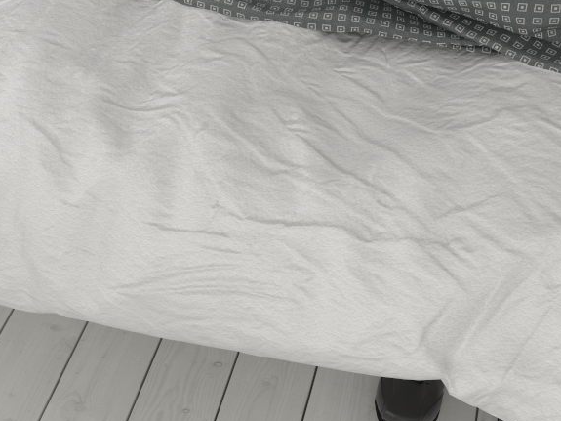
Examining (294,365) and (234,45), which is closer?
(234,45)

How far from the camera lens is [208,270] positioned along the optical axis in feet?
3.74

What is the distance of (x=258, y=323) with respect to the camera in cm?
114

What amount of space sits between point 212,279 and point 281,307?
0.10 metres

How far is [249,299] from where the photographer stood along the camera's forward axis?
114 cm

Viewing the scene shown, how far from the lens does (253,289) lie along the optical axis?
1.13 meters

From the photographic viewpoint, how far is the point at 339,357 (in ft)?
3.68

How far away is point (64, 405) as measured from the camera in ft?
4.91

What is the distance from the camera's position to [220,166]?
116 cm

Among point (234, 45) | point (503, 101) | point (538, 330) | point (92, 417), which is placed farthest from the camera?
point (92, 417)

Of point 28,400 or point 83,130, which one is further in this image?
point 28,400

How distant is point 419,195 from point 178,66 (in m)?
0.41

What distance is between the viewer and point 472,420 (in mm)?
1470

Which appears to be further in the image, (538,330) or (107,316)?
(107,316)

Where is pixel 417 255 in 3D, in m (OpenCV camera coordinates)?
(0.17, 0.06, 1.09)

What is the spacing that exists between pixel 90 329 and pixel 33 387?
0.14m

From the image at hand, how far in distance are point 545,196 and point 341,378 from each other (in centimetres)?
57

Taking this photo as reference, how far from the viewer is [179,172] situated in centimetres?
118

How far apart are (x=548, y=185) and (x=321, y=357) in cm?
37

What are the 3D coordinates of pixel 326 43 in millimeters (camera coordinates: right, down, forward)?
(71, -257, 1329)

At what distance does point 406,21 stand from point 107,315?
62 cm

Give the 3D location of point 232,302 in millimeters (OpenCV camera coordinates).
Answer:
(-63, 121, 1145)

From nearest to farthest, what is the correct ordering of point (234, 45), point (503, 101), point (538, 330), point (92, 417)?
1. point (538, 330)
2. point (503, 101)
3. point (234, 45)
4. point (92, 417)
